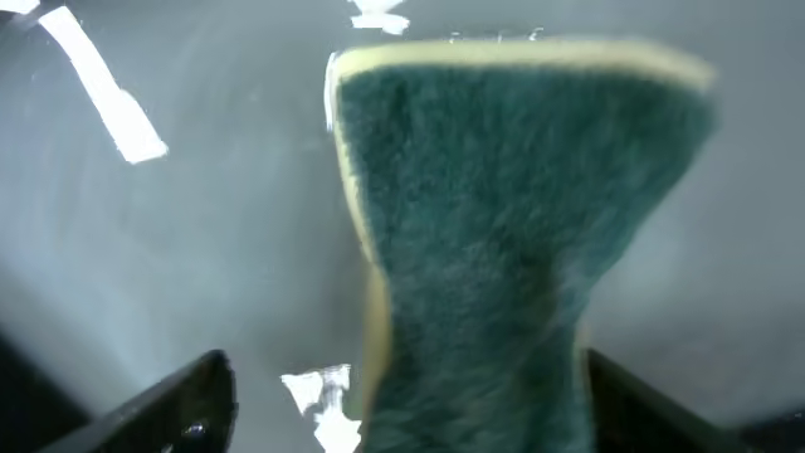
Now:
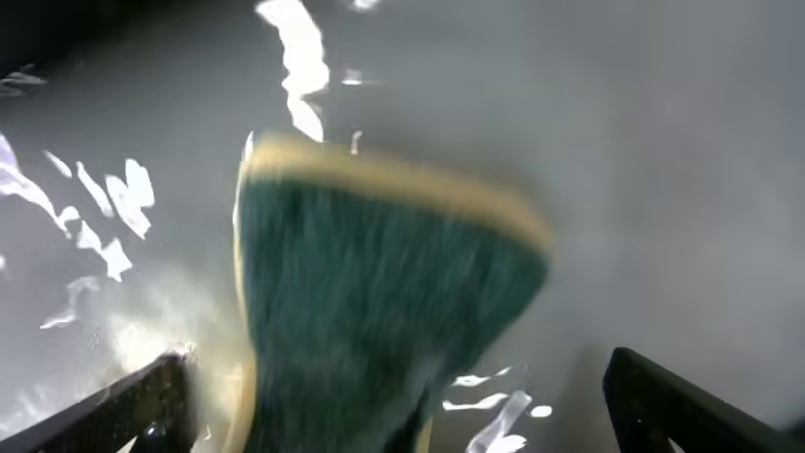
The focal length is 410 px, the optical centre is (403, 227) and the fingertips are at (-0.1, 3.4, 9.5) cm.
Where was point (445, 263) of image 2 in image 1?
[580, 132]
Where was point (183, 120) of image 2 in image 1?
out of view
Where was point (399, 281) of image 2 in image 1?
[529, 162]
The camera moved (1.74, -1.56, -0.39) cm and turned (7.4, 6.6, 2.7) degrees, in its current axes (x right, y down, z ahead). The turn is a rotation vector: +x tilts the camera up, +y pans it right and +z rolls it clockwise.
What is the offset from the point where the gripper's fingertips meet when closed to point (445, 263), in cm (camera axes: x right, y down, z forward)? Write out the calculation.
In image 1: (580, 132)
Lens distortion: small
Without the rotation = (580, 132) rotated by (-7.4, -6.6, -2.7) degrees = (520, 183)
Shift in y = 183 - 263 = -80 px
Pixels from centre = 183 - 227 = -44 px
Depth = (focal length * move down - pixels from centre * move ahead) / shift = (410 * (-1.56) - (-44) * (-0.39)) / (-80) = (-639.6 - 17.16) / (-80) = -656.76 / (-80) = 8.2 cm
Right of the camera = (x - centre x) * depth / focal length = (445 - 403) * 8.2 / 410 = 0.8 cm
Down from the camera = (y - centre y) * depth / focal length = (263 - 227) * 8.2 / 410 = 0.7 cm
From the fingertips = (right, down, depth) - fingertips = (0.8, 0.7, 8.2) - (-0.1, 3.4, 9.5) = (0.9, -2.7, -1.3) cm
Between the fingers? no
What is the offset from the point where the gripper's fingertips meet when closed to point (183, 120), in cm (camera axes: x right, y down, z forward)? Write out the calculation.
In image 1: out of view, so can't triangulate
Estimated depth ~ 8.2 cm
Right of the camera = (x - centre x) * depth / focal length = (183 - 403) * 8.2 / 410 = -4.4 cm
Down from the camera = (y - centre y) * depth / focal length = (120 - 227) * 8.2 / 410 = -2.1 cm
From the fingertips = (right, down, depth) - fingertips = (-4.4, -2.1, 8.2) - (-0.1, 3.4, 9.5) = (-4.3, -5.5, -1.3) cm
Between the fingers? no
